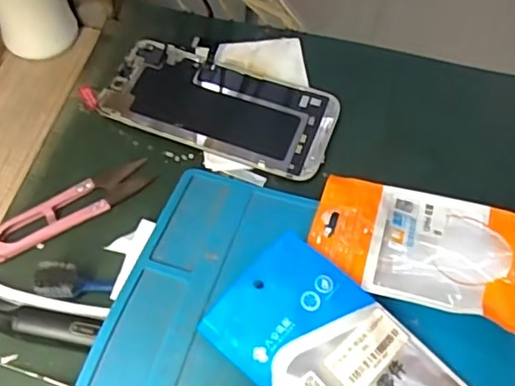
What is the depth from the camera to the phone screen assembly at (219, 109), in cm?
38.2
